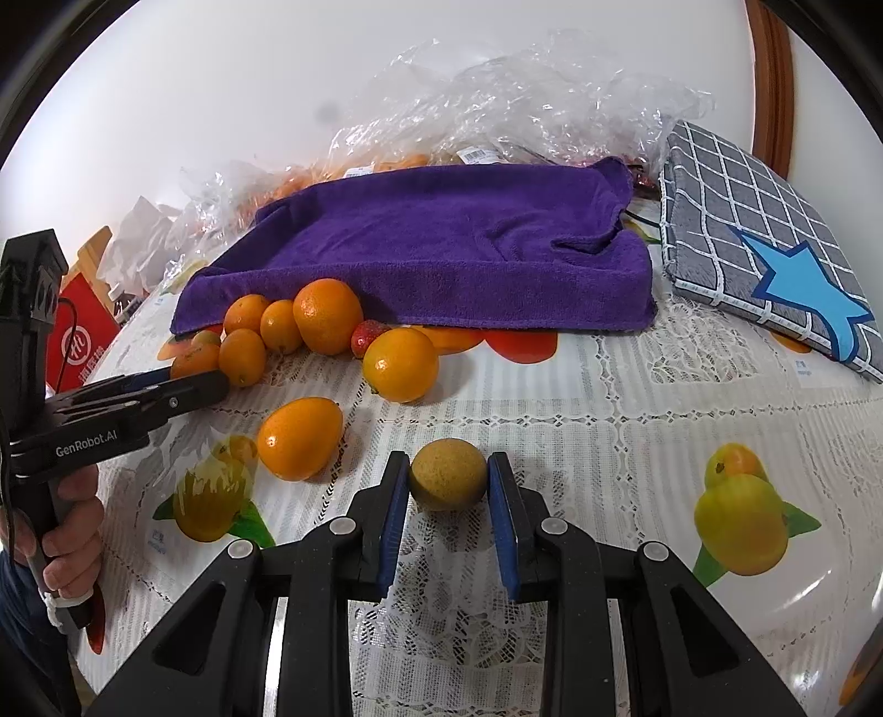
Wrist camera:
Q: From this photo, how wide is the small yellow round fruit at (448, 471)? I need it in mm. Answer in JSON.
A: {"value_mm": 25}
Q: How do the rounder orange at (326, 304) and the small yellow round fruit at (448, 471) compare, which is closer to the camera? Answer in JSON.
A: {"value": "small yellow round fruit"}
